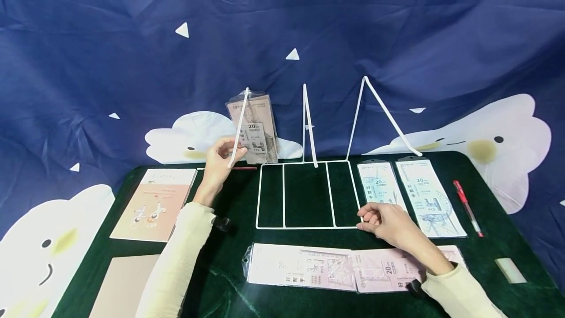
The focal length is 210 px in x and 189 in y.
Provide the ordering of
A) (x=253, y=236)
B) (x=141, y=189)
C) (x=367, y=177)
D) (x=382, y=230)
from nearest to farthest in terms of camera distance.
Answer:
(x=382, y=230) < (x=253, y=236) < (x=367, y=177) < (x=141, y=189)

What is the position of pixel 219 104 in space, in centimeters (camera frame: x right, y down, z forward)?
(-12.4, -13.0, 45.3)

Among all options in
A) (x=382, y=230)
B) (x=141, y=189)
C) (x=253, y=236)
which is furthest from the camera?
(x=141, y=189)

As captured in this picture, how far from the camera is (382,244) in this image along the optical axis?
1.533 ft

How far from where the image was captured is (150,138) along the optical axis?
564mm

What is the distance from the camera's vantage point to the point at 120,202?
64.5 cm

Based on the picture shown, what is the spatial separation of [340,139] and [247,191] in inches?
11.82

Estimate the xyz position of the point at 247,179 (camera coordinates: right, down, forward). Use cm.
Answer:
(-9.0, 6.9, 62.6)

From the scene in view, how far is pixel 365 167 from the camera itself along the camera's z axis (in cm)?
59.5

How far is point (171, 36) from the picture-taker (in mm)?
320

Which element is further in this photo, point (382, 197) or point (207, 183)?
point (382, 197)

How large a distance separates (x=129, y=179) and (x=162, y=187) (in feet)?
0.49

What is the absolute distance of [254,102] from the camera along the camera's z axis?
1.380 feet

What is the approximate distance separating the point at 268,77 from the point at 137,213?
0.55 m

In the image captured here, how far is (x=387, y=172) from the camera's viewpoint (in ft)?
1.88

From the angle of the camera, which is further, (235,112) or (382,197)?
(382,197)

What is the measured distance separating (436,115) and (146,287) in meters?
0.65

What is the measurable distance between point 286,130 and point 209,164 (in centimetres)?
20.9

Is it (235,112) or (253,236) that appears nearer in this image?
(235,112)

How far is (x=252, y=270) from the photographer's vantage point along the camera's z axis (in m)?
0.46

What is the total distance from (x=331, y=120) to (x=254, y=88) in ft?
0.65

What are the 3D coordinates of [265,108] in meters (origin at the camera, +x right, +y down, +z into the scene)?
(-0.025, -0.115, 0.433)

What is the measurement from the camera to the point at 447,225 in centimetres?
47.2
